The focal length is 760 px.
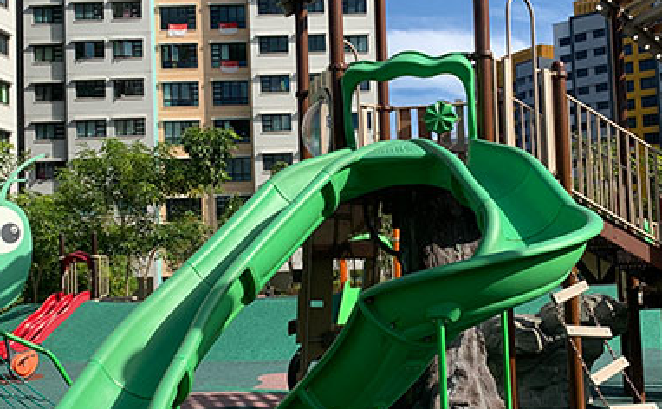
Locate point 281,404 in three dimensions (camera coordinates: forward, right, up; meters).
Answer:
(6.28, -0.41, -1.68)

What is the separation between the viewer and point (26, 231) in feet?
37.8

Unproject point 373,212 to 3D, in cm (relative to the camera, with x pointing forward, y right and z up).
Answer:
(886, 50, -10)

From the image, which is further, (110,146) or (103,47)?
(103,47)

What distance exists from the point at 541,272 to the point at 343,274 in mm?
8700

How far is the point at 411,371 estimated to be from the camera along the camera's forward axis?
599cm

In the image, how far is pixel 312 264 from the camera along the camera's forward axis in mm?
9096

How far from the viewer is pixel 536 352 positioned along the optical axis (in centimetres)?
1131

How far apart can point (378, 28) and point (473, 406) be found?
5.70 meters

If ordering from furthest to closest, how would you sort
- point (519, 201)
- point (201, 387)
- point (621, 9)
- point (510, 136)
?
point (201, 387), point (621, 9), point (510, 136), point (519, 201)

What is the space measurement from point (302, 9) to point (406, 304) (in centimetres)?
644

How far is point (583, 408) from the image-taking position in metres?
8.68

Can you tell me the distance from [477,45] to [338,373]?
4.25 metres

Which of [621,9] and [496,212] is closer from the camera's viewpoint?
[496,212]

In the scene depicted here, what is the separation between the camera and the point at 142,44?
172 feet

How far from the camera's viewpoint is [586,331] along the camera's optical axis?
24.5 feet

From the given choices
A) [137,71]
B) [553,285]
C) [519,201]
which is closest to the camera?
[553,285]

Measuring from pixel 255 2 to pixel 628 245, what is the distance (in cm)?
4697

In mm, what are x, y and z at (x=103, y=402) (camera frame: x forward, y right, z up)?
(5305, -1609, -1402)

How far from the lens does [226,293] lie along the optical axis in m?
5.63

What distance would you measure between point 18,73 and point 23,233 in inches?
1839

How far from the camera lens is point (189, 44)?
5337 centimetres

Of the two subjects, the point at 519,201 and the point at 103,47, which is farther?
the point at 103,47
